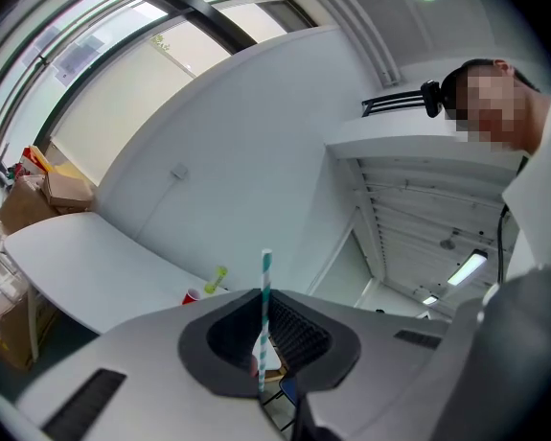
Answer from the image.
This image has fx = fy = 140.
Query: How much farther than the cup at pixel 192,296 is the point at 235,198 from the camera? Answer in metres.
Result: 0.5 metres
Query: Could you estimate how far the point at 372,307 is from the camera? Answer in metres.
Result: 4.3 metres
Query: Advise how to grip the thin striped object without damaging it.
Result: Pinch gently to avoid crushing it
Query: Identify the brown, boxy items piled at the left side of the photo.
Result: They are cardboard boxes.
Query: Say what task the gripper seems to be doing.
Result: Holding or moving a straw
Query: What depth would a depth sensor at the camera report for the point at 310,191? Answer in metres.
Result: 1.4 metres
